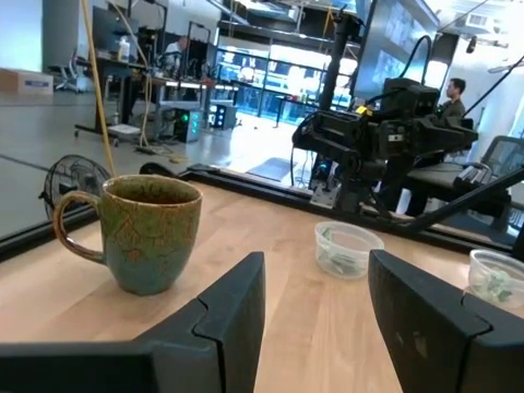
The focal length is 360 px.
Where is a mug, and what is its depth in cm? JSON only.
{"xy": [146, 205], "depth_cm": 34.2}
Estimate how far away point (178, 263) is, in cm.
38.9
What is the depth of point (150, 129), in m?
5.13
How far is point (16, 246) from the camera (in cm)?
41.3
